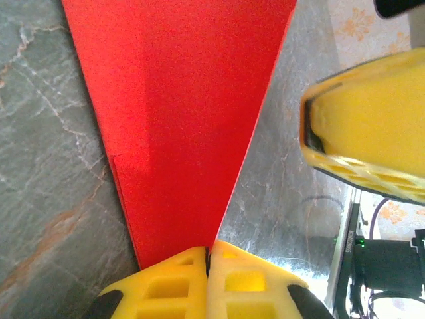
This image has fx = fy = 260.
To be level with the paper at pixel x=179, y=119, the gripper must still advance 2.3 cm.
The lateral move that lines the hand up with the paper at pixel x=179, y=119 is 1.2 cm left.
